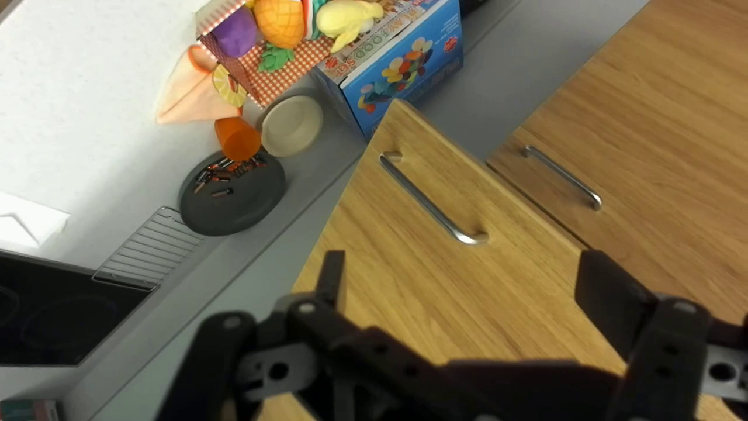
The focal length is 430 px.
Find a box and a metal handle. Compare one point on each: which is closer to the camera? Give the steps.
Box: at (404, 56), depth ≈ 80.7 cm
Metal handle: at (528, 151), depth ≈ 50.5 cm
Compare the depths: 50.5 < 80.7
Closer to the camera: metal handle
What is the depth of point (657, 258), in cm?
43.7
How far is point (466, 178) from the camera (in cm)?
34.8
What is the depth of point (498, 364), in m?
0.10
